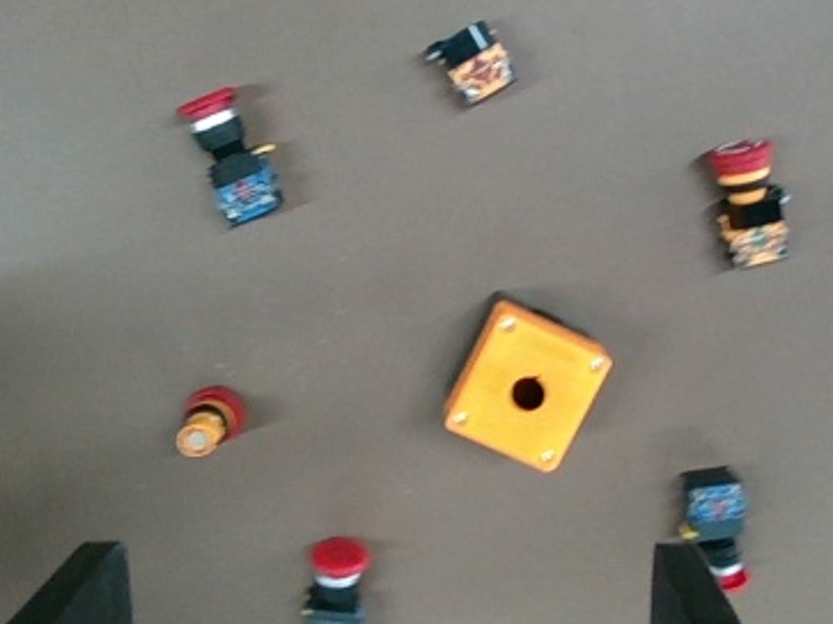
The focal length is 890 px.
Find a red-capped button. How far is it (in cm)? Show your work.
Pixel: (338, 558)
Endpoints: (310, 558), (368, 558)
Span in pixels = 368 - 310 = 58 px
Real span ~ 3.7 cm
Depth = focal length * real span / span in pixels = 890 * 3.7 / 58 = 56.8 cm
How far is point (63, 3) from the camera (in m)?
0.526
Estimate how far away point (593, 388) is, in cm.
52.3
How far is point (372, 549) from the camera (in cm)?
60.6
